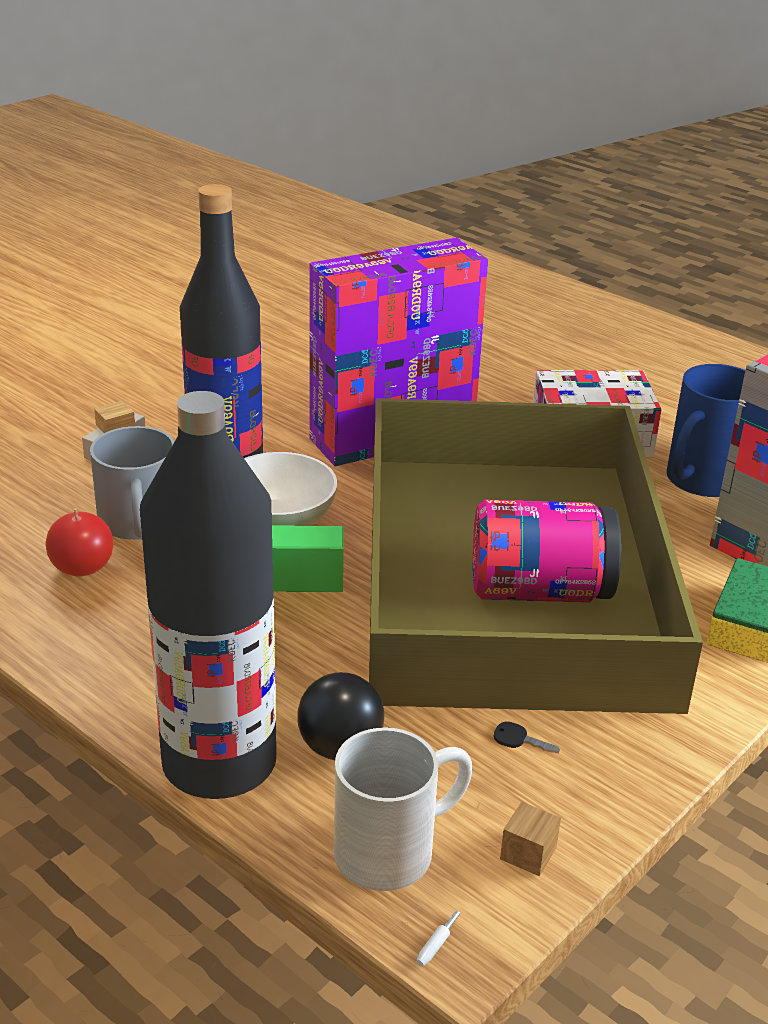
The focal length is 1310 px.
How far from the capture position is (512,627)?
1151 mm

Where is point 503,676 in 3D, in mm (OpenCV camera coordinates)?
(95, 131, 1048)

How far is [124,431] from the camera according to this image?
1269mm

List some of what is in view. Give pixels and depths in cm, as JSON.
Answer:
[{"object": "mug", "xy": [390, 826], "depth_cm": 87.4}]

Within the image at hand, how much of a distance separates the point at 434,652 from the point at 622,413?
0.425 m

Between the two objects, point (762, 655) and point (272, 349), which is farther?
point (272, 349)

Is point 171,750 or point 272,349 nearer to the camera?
point 171,750

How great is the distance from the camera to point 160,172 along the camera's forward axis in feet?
6.875

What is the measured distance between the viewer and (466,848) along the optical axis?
0.943m

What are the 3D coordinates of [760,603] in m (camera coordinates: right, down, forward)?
(0.325, 0.079, 1.135)

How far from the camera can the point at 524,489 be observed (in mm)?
1339

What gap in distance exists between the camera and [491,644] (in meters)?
1.030

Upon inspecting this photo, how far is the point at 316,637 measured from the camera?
3.727 feet

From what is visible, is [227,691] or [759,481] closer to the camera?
[227,691]

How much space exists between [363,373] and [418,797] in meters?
0.564

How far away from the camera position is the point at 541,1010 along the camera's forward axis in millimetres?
1807

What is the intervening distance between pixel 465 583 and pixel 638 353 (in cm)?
54.0

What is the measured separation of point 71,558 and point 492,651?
0.392m
